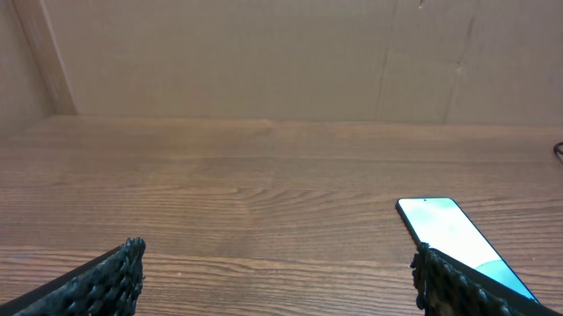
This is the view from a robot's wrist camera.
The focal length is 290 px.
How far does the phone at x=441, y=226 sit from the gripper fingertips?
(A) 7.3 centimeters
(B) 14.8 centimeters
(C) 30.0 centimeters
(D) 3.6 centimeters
(C) 30.0 centimeters
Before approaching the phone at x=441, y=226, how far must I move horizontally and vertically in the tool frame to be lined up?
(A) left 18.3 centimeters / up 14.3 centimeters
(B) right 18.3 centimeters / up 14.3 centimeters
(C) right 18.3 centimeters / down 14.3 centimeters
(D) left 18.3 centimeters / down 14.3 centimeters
(C) right 18.3 centimeters / down 14.3 centimeters
